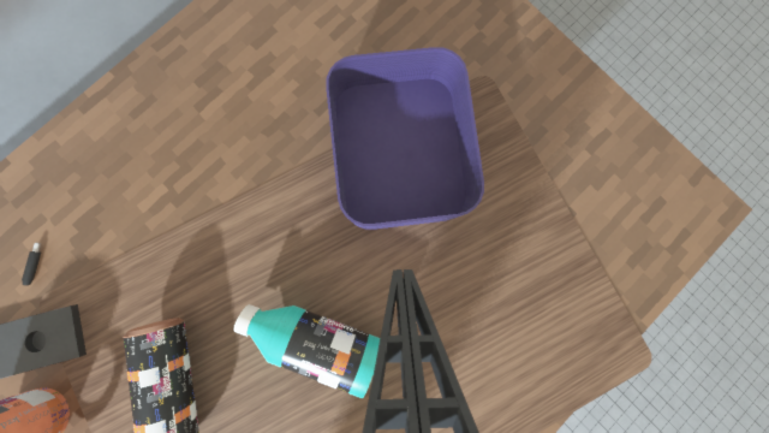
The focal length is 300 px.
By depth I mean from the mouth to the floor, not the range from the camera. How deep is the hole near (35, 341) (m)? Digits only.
0.008

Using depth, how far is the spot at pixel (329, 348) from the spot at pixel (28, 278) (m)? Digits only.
0.369

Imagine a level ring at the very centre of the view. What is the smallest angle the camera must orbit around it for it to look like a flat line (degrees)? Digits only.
85

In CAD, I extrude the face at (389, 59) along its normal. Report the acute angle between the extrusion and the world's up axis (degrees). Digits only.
88

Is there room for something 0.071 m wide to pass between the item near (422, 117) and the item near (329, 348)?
yes

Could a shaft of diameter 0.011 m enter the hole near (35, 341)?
yes

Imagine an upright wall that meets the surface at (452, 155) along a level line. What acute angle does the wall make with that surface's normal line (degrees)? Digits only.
0

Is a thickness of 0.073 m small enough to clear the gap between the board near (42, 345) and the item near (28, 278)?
no

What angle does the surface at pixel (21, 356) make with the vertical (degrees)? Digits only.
90

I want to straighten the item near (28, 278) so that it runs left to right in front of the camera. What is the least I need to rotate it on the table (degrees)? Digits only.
80

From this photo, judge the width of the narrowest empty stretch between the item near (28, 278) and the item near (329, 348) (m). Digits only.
0.261

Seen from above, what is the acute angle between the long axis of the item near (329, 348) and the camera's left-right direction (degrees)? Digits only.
21

